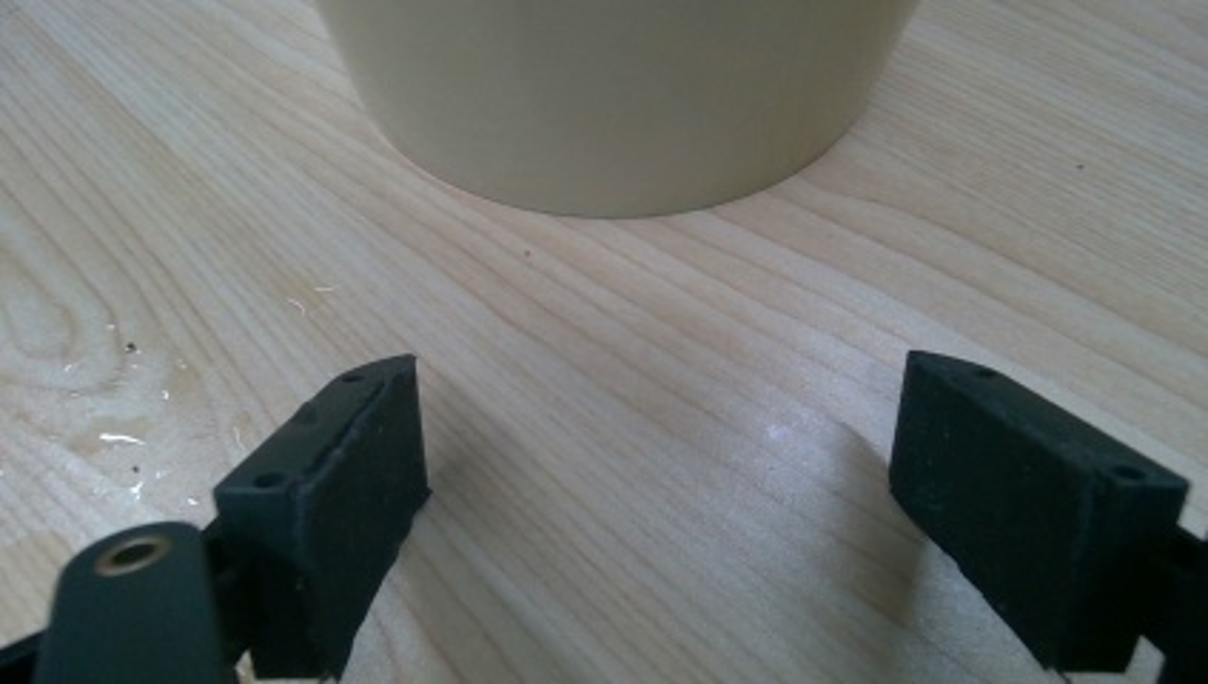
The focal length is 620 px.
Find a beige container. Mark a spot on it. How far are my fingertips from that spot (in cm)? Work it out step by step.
Where the fingertips would meet: at (652, 377), depth ≈ 11.2 cm
Beige container: at (588, 106), depth ≈ 10.5 cm
Ahead = object depth − fingertip depth = 10.5 − 11.2 = -0.7 cm
Right of the fingertips ≈ -1.1 cm
Down from the fingertips ≈ -4.6 cm
Total distance = √(ahead² + right² + down²) = √((-0.7)² + (-1.1)² + (-4.6)²) = 4.8 cm
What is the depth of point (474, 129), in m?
0.116
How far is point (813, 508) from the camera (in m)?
0.100
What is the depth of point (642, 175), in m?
0.119
